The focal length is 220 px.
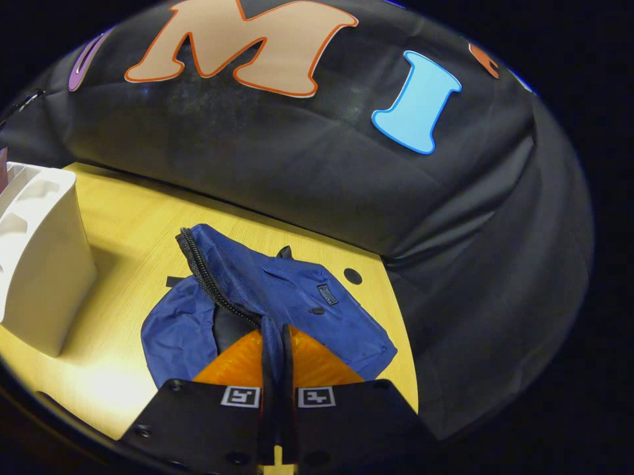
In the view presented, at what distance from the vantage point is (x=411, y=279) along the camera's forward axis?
72.3 cm

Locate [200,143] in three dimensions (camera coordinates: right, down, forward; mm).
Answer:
(-233, -230, 355)

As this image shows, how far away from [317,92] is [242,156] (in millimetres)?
215

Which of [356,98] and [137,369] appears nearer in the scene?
[137,369]

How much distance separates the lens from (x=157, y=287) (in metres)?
0.257

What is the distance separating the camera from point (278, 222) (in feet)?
1.902

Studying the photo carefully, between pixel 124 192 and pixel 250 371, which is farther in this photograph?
pixel 124 192

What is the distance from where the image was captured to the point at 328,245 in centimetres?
59.7

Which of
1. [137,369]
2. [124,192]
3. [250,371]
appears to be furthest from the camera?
[124,192]

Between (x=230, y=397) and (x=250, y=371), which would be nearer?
(x=230, y=397)

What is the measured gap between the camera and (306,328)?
1.028 feet

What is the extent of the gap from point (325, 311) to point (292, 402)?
0.309m

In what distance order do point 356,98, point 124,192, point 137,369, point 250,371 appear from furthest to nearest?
point 124,192 > point 356,98 > point 137,369 > point 250,371

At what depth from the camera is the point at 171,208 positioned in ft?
1.381

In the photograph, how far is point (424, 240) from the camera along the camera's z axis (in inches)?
22.94

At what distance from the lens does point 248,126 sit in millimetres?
346

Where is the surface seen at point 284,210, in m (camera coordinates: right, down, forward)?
(-0.078, -0.074, 0.505)

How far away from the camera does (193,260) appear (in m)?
0.128

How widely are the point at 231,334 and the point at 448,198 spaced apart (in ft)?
1.913

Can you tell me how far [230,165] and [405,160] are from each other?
1.243 feet

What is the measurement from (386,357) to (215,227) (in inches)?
18.26

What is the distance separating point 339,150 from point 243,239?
0.995ft

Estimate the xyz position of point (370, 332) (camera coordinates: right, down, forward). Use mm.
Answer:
(104, 190, 342)
